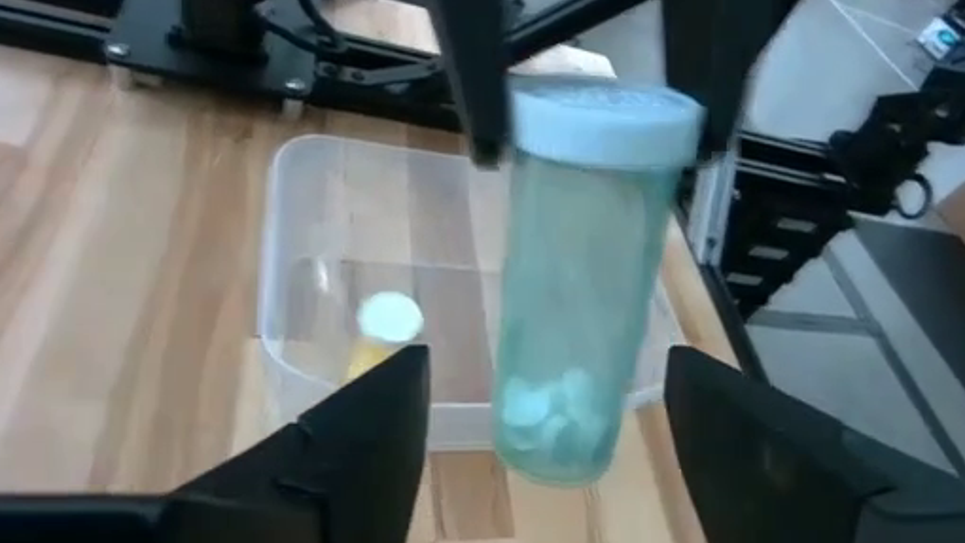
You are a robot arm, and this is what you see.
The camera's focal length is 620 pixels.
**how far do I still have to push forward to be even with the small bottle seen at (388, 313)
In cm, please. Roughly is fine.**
15 cm

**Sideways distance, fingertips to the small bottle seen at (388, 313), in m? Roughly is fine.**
0.06 m left

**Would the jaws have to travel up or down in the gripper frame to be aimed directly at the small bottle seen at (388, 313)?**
down

